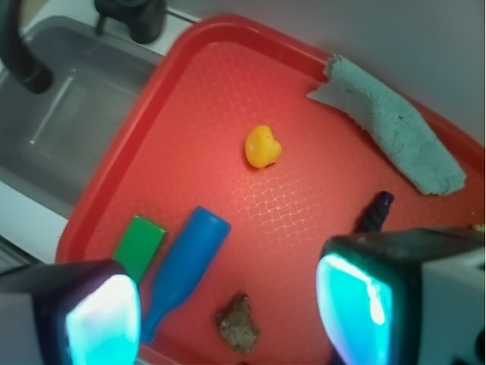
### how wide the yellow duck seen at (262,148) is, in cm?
2.7 cm

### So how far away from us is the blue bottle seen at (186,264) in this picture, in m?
0.179 m

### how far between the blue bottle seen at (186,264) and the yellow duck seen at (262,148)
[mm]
104 mm

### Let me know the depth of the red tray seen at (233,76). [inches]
9.1 in

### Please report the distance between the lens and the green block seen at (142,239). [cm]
19.6 cm

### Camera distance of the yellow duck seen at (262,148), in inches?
7.8 in

